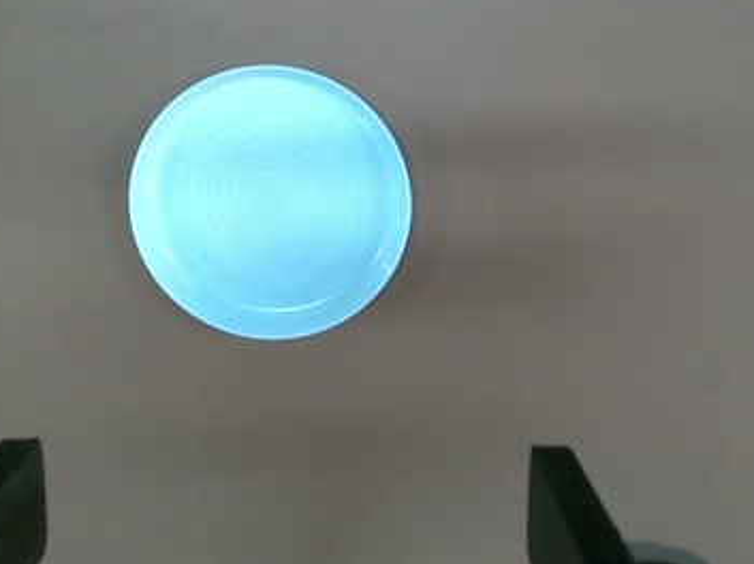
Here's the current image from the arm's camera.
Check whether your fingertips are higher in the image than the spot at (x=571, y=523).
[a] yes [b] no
a
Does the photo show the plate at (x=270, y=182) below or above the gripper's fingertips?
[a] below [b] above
b
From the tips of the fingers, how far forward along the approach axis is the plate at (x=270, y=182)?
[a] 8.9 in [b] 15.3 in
b
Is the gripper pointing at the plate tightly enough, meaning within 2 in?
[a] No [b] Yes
b
